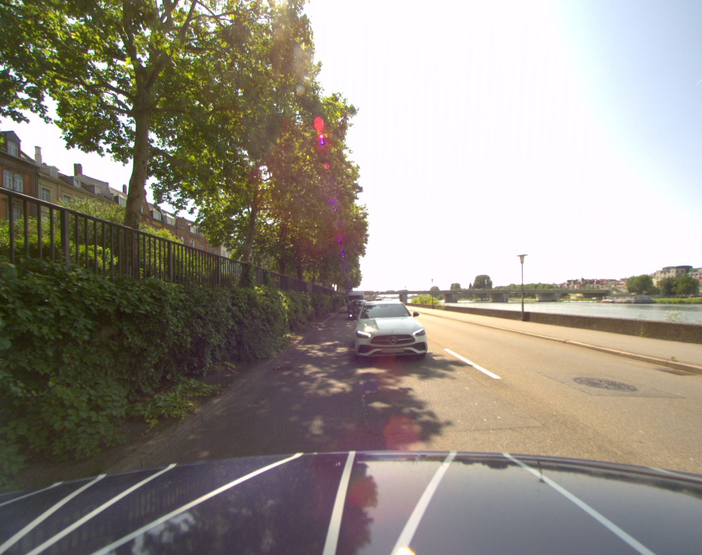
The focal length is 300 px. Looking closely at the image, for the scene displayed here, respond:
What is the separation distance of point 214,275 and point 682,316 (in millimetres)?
15491

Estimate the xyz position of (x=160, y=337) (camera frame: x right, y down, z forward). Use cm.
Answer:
(-269, 85, 417)

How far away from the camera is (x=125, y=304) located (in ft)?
13.1

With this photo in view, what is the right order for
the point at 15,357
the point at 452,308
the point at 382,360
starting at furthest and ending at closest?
the point at 452,308 → the point at 382,360 → the point at 15,357

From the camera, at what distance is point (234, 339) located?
22.5ft

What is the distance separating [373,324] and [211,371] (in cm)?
423

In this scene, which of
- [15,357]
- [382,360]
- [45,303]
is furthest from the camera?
[382,360]

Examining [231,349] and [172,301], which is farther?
[231,349]

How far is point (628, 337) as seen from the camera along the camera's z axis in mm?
10724

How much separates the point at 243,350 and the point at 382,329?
3.49 m

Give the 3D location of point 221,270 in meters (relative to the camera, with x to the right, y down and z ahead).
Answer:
(-3.31, -0.15, 7.71)

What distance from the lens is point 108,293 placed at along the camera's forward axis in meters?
4.23

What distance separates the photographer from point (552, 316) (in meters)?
15.0

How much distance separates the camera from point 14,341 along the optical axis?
2.55 m

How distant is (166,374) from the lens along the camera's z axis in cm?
478

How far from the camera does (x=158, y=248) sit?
17.3 feet

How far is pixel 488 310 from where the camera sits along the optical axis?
2253 cm

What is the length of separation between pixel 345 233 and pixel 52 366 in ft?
74.7

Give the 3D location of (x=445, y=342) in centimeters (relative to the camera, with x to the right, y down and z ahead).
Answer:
(343, 237, 1063)

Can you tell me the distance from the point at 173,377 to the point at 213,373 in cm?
116

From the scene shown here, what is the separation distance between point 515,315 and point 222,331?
1799 centimetres

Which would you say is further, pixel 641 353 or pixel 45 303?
pixel 641 353

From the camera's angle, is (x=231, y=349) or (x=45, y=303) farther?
(x=231, y=349)
